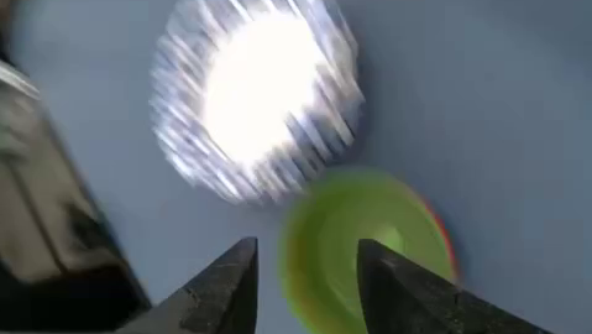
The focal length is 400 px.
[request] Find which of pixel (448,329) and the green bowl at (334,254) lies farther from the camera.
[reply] The green bowl at (334,254)
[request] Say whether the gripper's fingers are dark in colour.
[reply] Yes, they are.
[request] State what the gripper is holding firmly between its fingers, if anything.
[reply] The gripper doesn't appear to be holding anything firmly, though its fingers overlap a round object in the view.
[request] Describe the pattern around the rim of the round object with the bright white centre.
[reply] It has a blurry pattern of alternating light and dark streaks.
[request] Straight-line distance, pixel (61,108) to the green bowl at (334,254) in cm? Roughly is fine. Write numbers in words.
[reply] Forty-five centimetres
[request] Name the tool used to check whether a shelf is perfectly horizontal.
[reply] A spirit level
